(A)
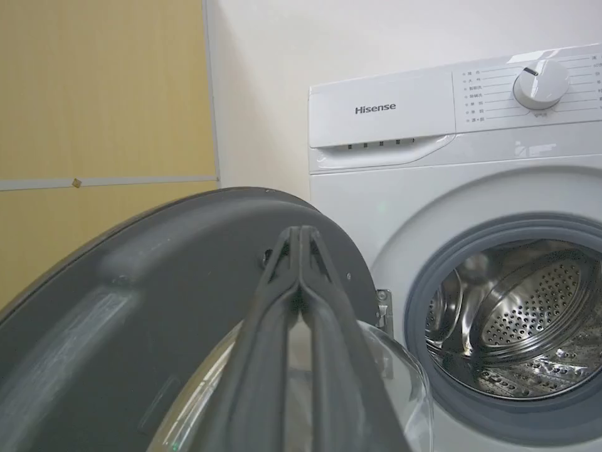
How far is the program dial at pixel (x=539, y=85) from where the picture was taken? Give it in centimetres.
approx. 34.8 cm
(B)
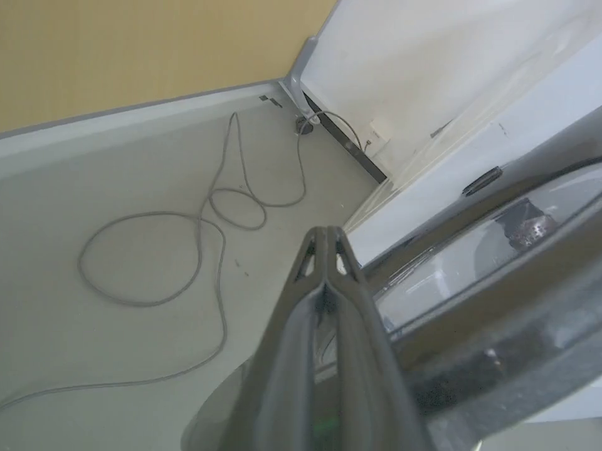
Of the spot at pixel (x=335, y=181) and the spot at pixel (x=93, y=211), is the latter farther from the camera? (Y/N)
N
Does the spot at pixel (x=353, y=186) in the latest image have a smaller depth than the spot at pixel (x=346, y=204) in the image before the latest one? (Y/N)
N
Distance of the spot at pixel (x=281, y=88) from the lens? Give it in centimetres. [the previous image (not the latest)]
approx. 99.5 cm
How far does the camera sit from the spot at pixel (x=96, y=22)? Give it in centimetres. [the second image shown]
approx. 50.5 cm
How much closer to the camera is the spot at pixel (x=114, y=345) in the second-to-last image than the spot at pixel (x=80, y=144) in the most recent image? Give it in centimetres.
53.1 cm
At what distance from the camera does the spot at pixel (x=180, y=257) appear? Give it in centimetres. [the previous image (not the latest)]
approx. 17.5 cm
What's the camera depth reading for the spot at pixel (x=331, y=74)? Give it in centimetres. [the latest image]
approx. 104.0 cm
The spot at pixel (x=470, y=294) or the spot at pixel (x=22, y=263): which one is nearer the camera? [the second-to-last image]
the spot at pixel (x=22, y=263)
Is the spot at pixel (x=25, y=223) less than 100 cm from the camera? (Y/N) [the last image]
Y
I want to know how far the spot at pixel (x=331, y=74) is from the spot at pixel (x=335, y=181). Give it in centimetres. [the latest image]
approx. 37.6 cm
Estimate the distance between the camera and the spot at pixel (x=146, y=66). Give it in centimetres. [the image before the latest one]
approx. 81.3 cm
